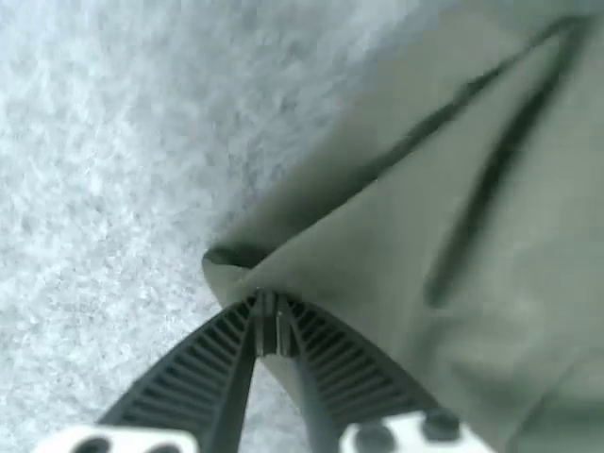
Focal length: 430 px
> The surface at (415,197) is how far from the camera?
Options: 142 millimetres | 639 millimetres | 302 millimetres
142 millimetres
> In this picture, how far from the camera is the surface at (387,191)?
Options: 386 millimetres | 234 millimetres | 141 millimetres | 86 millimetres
141 millimetres
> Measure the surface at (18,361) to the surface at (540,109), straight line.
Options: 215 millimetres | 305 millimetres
215 millimetres
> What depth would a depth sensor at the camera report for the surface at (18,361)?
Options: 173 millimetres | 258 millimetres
173 millimetres
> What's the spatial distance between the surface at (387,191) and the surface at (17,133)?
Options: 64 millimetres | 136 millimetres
136 millimetres
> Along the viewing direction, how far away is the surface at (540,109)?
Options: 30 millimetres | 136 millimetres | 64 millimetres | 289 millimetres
136 millimetres
